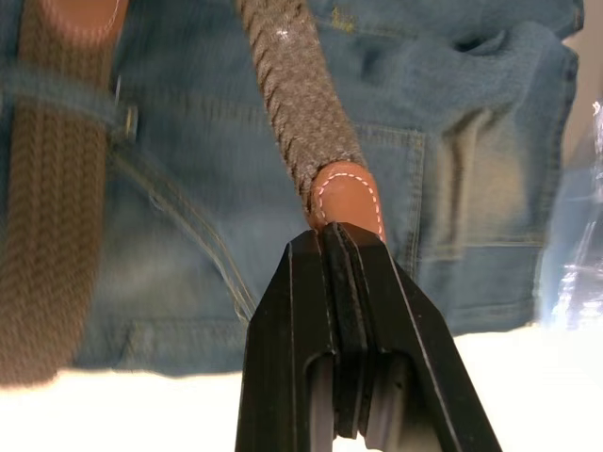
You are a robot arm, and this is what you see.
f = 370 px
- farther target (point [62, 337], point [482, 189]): point [482, 189]
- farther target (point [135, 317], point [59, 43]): point [135, 317]
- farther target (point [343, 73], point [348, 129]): point [343, 73]
